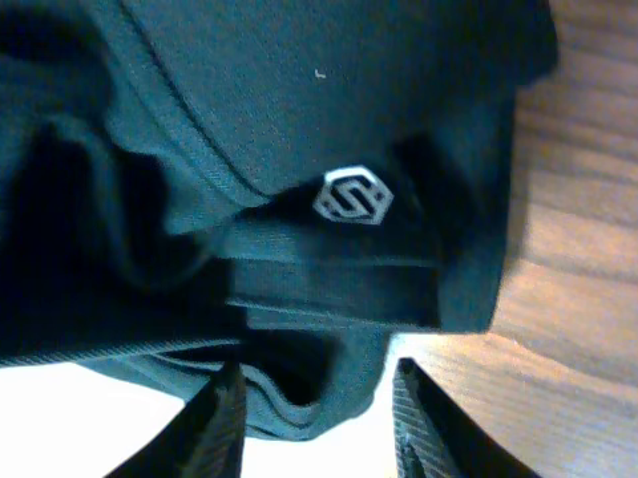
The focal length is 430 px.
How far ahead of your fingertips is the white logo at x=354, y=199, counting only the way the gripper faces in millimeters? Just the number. 25
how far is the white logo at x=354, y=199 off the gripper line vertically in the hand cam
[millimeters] 37 up
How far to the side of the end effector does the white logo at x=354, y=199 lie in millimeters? 9 right
